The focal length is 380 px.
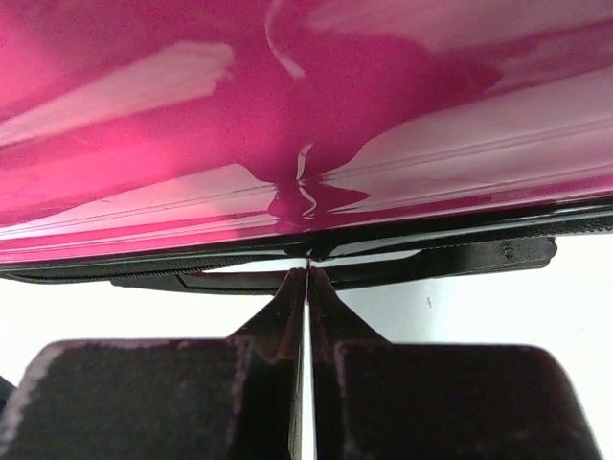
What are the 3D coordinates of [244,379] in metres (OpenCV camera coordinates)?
(-0.006, 0.015, 0.035)

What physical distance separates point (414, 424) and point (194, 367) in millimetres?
20

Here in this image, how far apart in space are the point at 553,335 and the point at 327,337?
17.8cm

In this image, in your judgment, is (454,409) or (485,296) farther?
(485,296)

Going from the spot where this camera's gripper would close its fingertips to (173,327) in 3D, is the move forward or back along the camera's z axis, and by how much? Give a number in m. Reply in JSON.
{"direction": "forward", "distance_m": 0.145}

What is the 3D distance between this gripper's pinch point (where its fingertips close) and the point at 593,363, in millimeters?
164

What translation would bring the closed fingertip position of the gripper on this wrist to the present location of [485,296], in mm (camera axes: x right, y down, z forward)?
(101, 24, 64)

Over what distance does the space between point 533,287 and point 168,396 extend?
0.721 feet

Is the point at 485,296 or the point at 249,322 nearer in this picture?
the point at 249,322

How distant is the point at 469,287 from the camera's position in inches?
8.52

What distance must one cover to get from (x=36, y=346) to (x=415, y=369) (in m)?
0.429

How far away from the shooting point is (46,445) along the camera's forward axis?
0.098 feet

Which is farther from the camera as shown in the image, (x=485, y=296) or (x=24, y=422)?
(x=485, y=296)

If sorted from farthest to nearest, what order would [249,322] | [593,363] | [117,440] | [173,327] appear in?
[173,327] → [593,363] → [249,322] → [117,440]

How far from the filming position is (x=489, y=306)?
8.34 inches

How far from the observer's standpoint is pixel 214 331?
0.282 metres

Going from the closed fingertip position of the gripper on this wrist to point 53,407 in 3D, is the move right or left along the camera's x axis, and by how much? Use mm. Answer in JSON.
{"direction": "left", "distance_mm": 21}

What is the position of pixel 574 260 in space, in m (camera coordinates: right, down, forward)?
(0.141, 0.019, 0.198)

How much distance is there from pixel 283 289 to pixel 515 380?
8.8 centimetres

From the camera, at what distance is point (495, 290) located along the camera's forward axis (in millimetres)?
211

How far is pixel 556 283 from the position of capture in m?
0.200

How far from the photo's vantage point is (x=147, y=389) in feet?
0.107

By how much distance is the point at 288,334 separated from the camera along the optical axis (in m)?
0.082

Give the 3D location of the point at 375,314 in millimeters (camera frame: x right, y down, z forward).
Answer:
(41, 56, 234)

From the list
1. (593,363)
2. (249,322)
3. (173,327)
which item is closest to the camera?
(249,322)

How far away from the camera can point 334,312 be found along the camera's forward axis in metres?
0.096

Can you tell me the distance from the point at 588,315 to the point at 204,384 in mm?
226
